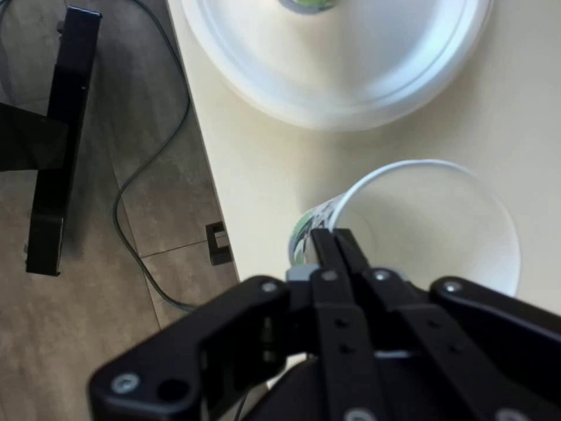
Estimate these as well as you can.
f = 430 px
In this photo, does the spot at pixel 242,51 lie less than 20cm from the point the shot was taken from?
No

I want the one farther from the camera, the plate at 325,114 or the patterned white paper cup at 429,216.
The plate

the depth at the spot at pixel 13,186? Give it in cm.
105.5cm

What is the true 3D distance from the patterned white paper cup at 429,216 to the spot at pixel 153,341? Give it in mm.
173mm

